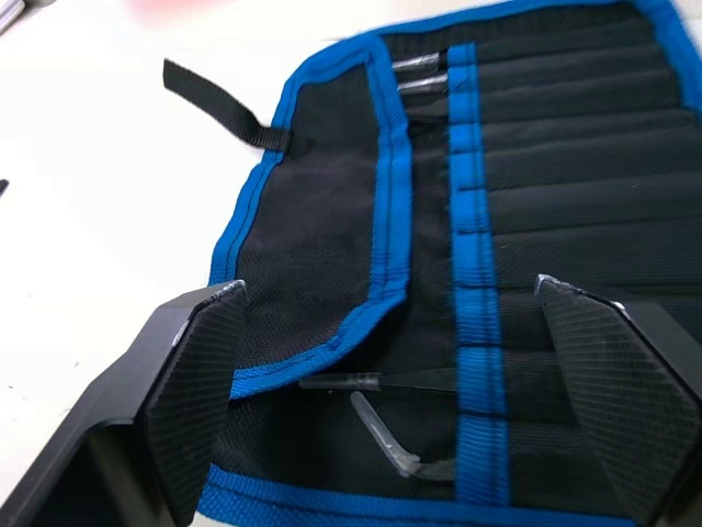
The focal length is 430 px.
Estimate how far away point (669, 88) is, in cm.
14.6
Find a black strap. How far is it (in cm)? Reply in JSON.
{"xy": [239, 120], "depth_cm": 20.0}
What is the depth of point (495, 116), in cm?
15.3
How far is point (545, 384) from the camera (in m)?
0.098
